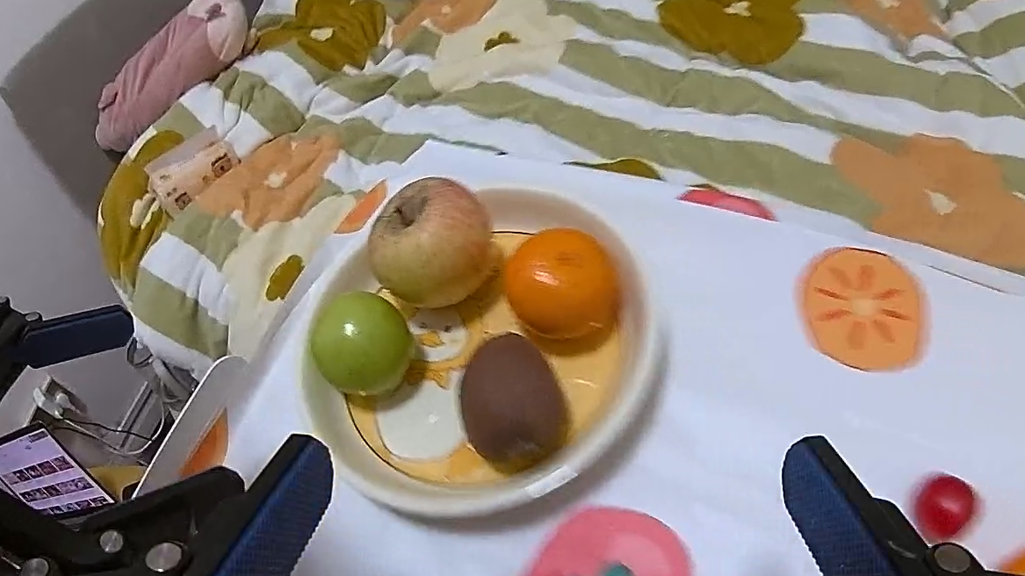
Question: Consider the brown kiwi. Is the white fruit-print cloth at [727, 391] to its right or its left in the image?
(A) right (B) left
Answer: A

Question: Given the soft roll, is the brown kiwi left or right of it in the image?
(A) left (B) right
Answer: B

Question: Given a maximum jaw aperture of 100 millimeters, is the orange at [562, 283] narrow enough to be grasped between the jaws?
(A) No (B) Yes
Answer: B

